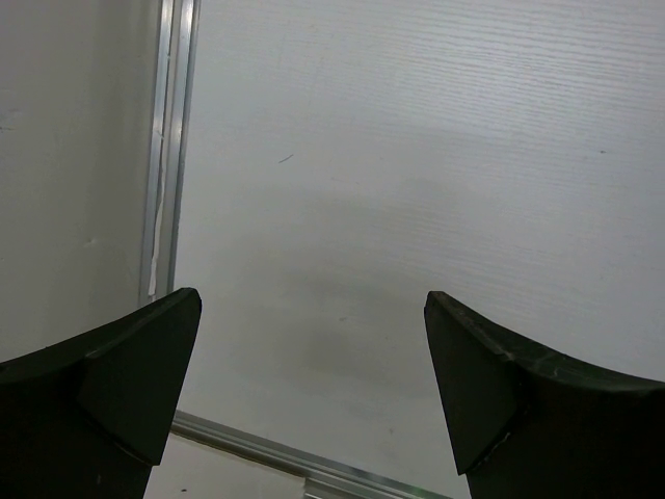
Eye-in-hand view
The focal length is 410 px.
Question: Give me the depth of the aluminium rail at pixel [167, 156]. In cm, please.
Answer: Somewhere near 35.2cm.

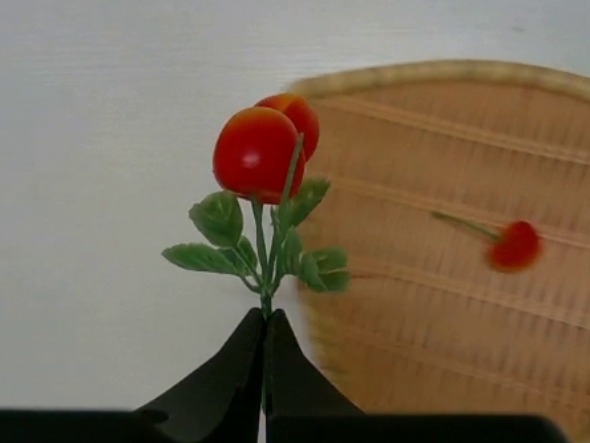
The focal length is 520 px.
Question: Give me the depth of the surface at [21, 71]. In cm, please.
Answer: Somewhere near 31.2cm.

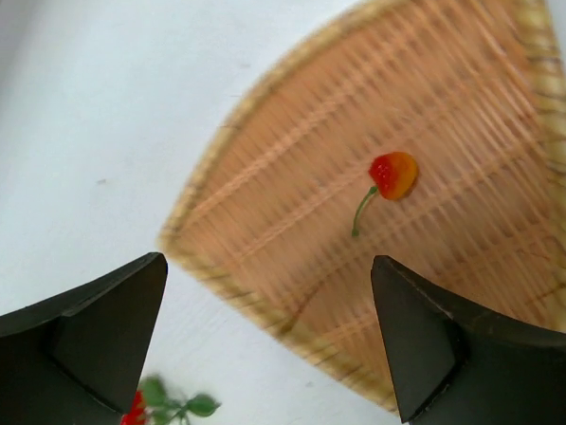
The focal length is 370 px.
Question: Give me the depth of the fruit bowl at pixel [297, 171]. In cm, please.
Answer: Somewhere near 22.2cm.

